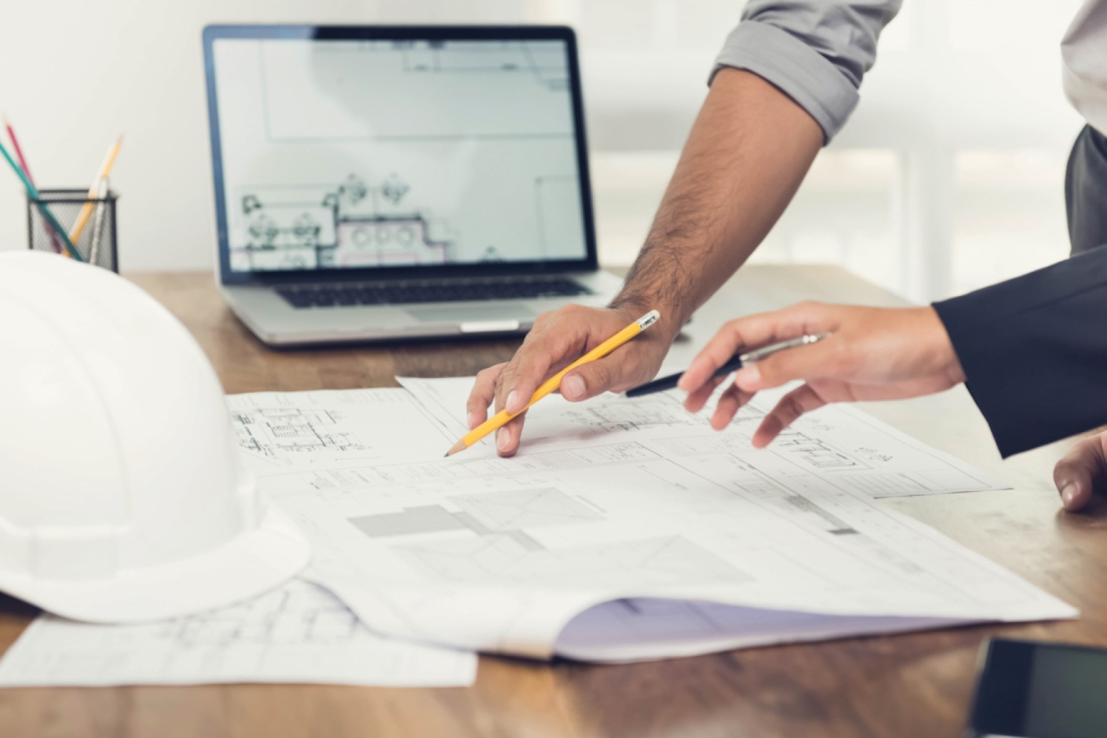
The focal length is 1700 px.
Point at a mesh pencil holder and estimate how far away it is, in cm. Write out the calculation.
Location: (69, 218)
Opposite edges: (27, 206), (115, 240)
Apparent size = √((115 - 27)² + (240 - 206)²) = 94 px
True size ≈ 8.3 cm
Distance = focal length × true size / apparent size = 1700 × 8.3 / 94 = 150.1 cm
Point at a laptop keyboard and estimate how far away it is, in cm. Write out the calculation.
Location: (425, 291)
Opposite edges: (281, 295), (585, 287)
Apparent size = √((585 - 281)² + (295 - 287)²) = 304 px
True size ≈ 29.0 cm
Distance = focal length × true size / apparent size = 1700 × 29.0 / 304 = 162.2 cm
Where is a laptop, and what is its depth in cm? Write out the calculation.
Location: (400, 178)
Opposite edges: (214, 158), (589, 201)
Apparent size = √((589 - 214)² + (201 - 158)²) = 377 px
True size ≈ 37.2 cm
Distance = focal length × true size / apparent size = 1700 × 37.2 / 377 = 167.7 cm
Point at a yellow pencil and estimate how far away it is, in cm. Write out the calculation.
Location: (557, 381)
Opposite edges: (446, 454), (657, 312)
Apparent size = √((657 - 446)² + (454 - 312)²) = 254 px
True size ≈ 17.9 cm
Distance = focal length × true size / apparent size = 1700 × 17.9 / 254 = 119.8 cm
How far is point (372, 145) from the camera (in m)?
1.672
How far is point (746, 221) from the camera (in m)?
1.408
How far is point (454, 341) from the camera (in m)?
1.523
